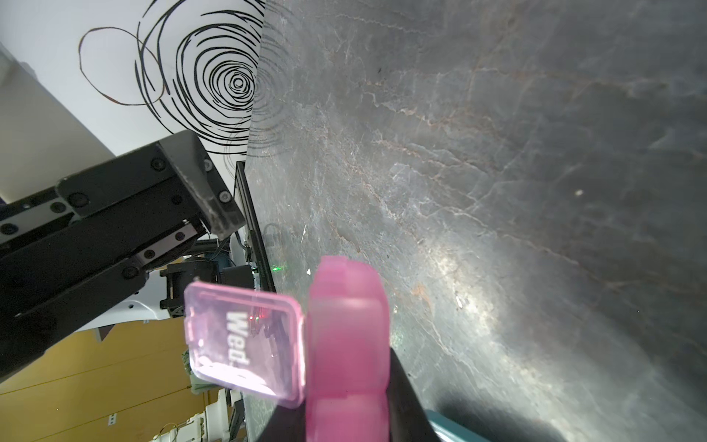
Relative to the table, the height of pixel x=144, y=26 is 17 cm.
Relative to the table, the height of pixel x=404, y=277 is 0 cm.
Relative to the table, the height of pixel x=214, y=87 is 6 cm.
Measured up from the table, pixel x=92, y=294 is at 17 cm.
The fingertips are 7 cm off the table.
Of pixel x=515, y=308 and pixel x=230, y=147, pixel x=515, y=308 is lower.
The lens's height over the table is 12 cm.
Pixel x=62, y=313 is 18 cm above the table.
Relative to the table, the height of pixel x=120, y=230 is 16 cm.
